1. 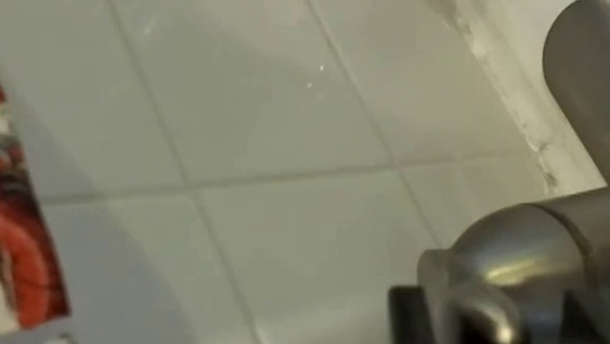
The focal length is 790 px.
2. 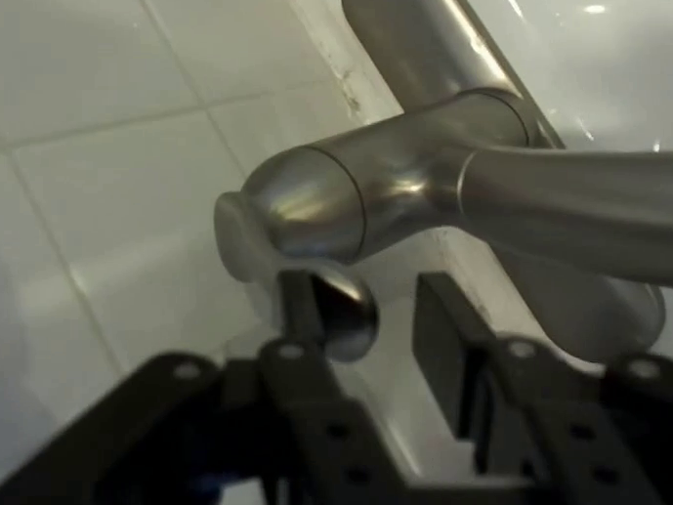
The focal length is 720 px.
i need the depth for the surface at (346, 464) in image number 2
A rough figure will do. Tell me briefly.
Approximately 92 mm.
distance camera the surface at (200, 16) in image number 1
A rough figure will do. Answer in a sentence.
The depth is 353 mm.
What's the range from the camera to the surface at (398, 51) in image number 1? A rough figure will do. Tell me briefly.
Close to 421 mm.
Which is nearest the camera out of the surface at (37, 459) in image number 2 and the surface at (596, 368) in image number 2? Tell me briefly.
The surface at (37, 459) in image number 2, I think.
